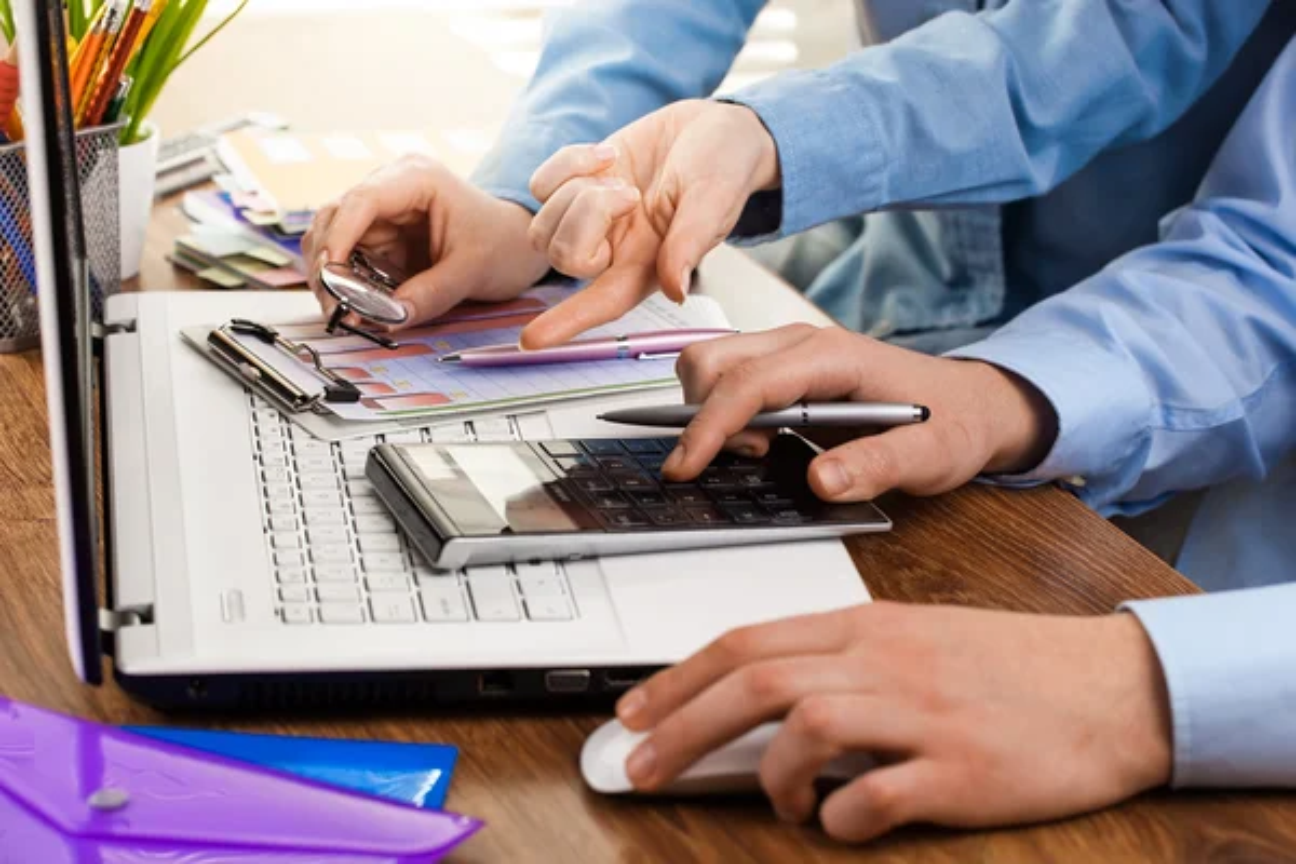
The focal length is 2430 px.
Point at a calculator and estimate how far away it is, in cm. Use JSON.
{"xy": [599, 500], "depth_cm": 96.8}
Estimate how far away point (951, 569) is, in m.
1.00
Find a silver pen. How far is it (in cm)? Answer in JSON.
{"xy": [785, 415], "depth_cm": 103.7}
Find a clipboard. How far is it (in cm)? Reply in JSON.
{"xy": [420, 372], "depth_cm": 111.7}
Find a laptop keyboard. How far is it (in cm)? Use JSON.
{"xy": [366, 538], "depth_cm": 93.7}
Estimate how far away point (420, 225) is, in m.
1.25
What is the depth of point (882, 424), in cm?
105.3
